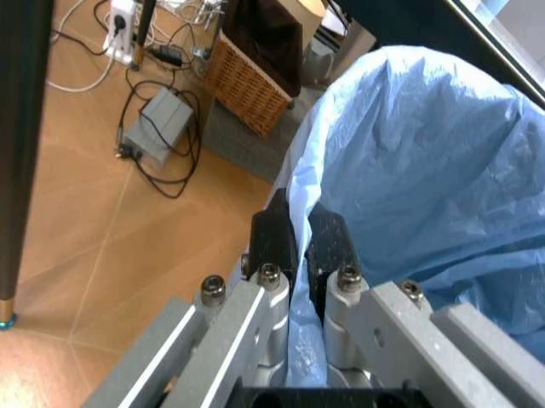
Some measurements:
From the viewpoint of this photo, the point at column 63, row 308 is 65.8 cm away.
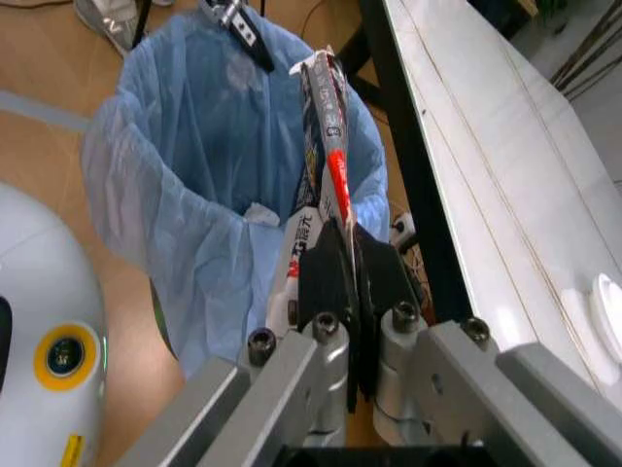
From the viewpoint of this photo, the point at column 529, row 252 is 35.2 cm away.
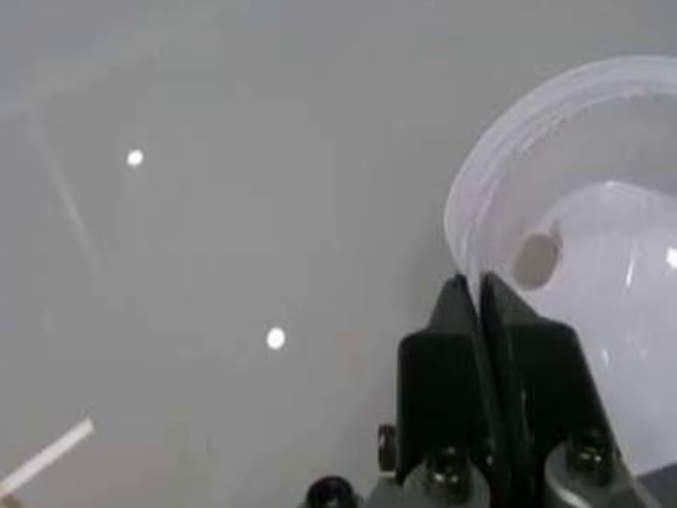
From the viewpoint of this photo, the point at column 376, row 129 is 18.6 cm away.
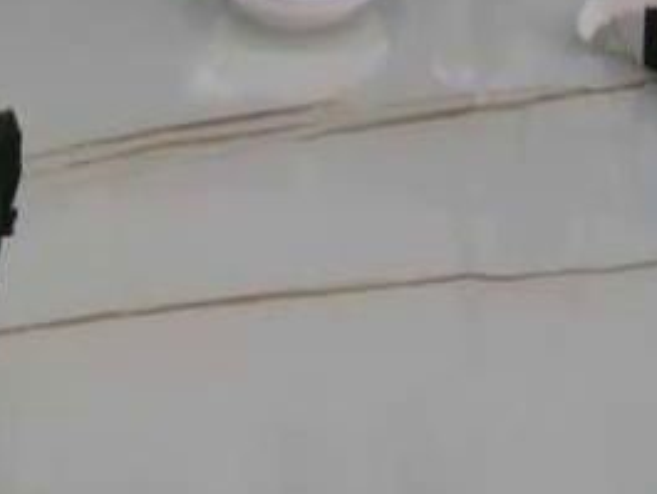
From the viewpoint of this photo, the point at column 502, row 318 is 24.7 cm away.
